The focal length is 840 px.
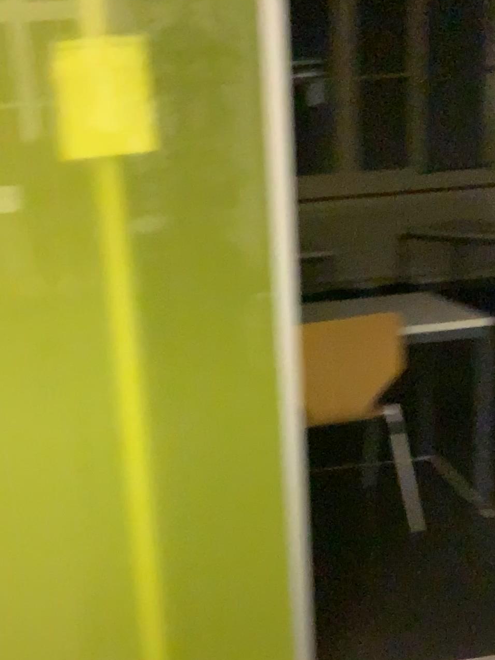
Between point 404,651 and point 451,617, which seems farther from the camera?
point 451,617

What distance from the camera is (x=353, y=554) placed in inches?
110

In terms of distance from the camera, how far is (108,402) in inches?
74.3

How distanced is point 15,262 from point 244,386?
0.57 m

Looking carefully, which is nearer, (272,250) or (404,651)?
(272,250)

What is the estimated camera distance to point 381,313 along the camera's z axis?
109 inches

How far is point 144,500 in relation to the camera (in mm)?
1947

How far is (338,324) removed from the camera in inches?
108

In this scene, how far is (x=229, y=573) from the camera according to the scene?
2.02 meters

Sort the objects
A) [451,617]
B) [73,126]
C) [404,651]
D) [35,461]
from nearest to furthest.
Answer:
[73,126], [35,461], [404,651], [451,617]

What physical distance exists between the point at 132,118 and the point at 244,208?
301mm

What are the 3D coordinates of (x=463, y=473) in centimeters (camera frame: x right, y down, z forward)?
(88, 59, 340)

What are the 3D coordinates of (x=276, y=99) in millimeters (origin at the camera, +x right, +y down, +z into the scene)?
(61, -488, 1788)

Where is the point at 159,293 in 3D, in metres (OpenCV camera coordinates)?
(-0.20, -0.08, 1.85)

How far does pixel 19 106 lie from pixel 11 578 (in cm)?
106

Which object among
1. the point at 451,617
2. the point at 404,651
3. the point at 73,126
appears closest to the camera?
the point at 73,126

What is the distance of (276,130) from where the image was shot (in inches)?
71.1

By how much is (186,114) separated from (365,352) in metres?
1.22

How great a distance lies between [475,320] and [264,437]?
125cm

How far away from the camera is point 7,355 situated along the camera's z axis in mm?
1829

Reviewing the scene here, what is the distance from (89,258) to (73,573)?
0.75 meters

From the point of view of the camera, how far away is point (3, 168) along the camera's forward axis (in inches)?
68.9
